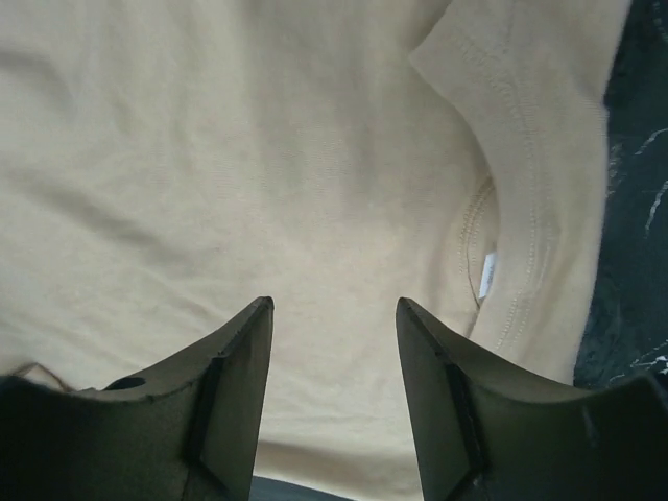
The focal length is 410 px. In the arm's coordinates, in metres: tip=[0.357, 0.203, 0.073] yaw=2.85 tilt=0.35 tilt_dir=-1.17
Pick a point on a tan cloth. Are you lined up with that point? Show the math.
Tan cloth: pixel (212, 156)
Going straight down, the gripper lands at: (363, 223)
Error right in the image ≈ -0.073 m
Error up in the image ≈ 0.030 m
Image right, in the arm's axes = (cos(yaw), sin(yaw)) = (cos(2.85), sin(2.85)) = (-0.958, 0.287)
Image up, in the arm's axes = (-sin(yaw), cos(yaw)) = (-0.287, -0.958)
Move = error right × image right + error up × image up = -0.073 × (-0.958, 0.287) + 0.030 × (-0.287, -0.958) = (0.061, -0.050) m
Goal = tip + move = (0.357, 0.203) + (0.061, -0.050) = (0.418, 0.153) m
Distance to move = √(0.061² + (-0.050)²) = 0.079 m
Lined up (within 0.02 m)? 0.079 ≥ 0.02, so no
